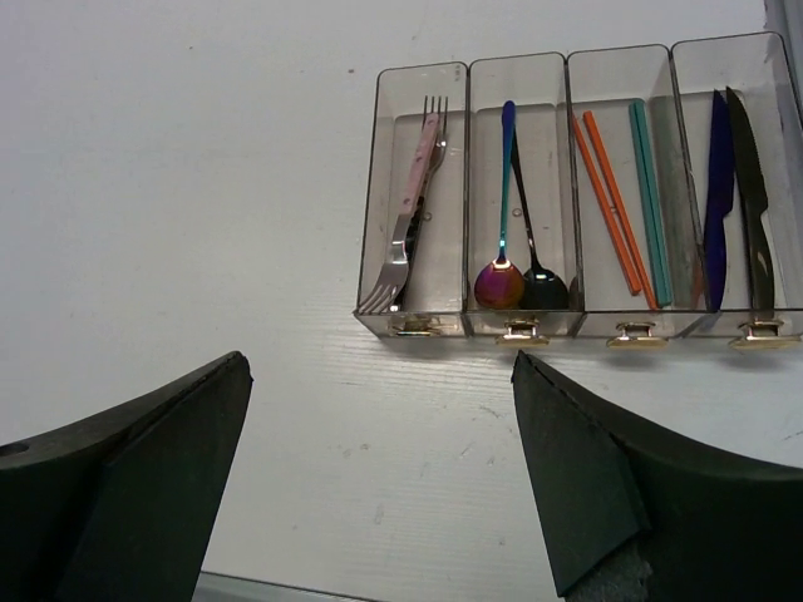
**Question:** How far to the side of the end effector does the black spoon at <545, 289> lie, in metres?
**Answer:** right: 0.116 m

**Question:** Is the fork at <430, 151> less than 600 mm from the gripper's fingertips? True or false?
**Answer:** true

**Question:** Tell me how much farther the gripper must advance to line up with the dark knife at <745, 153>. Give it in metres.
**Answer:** 0.273 m

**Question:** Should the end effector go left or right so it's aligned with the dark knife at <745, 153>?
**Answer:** right

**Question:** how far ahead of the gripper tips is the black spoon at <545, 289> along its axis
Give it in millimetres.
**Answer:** 172 mm

